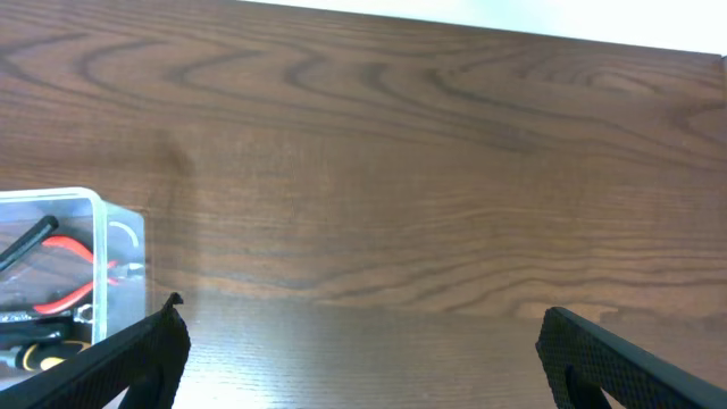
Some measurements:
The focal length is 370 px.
Compute the x-y correction (tool frame, no approach) needed to point the gripper at the screwdriver seen at (36, 357).
A) left by 12 in; down by 8 in
B) right by 12 in; up by 8 in
C) left by 12 in; up by 8 in
D) right by 12 in; down by 8 in
A)
Is the target, the container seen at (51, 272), left or right of where the fingers are?
A) right
B) left
B)
Approach-axis distance from fingertips to the screwdriver seen at (36, 357), please.
A) 7 in
B) 14 in
A)
how far forward along the gripper's axis is the container relative to the finger tips
A) 42 in
B) 16 in
C) 10 in
D) 26 in
C)
